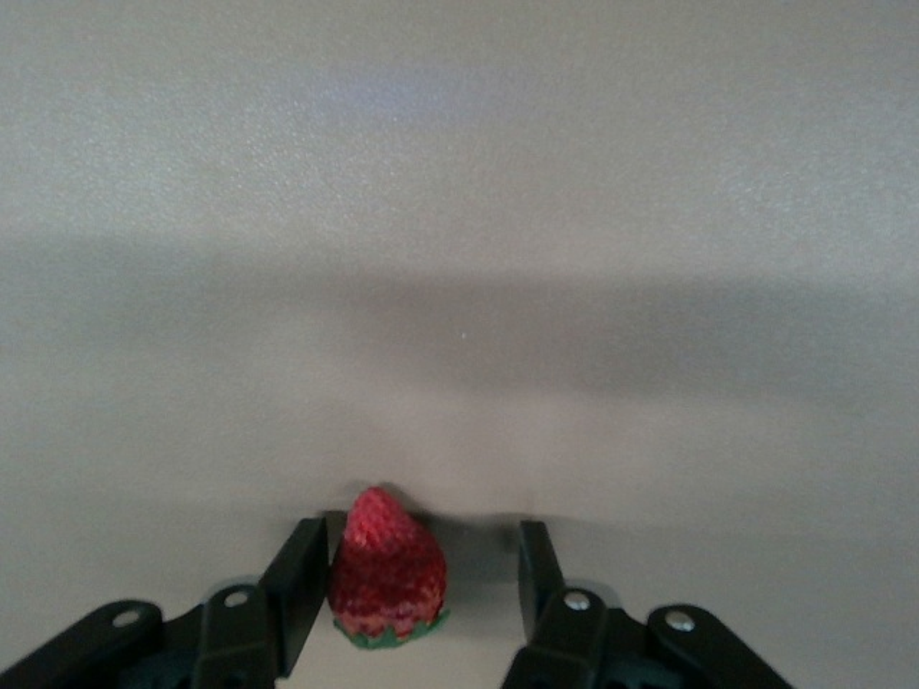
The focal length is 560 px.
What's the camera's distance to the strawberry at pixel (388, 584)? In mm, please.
135 millimetres from the camera.
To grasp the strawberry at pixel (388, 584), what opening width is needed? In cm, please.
I'd put it at 3 centimetres.
